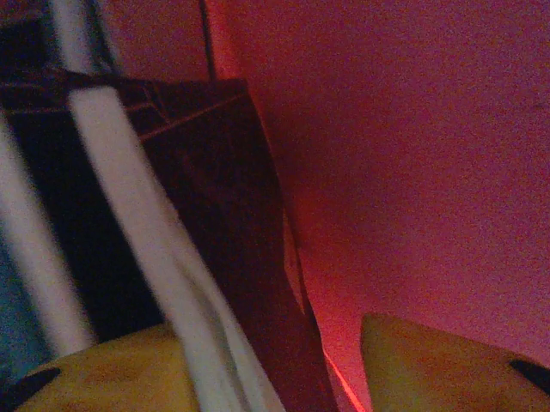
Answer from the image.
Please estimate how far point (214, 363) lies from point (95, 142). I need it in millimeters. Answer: 57
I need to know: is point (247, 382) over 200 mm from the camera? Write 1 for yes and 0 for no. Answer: 0
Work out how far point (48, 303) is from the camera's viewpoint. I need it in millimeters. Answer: 78
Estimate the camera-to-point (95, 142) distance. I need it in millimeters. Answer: 72
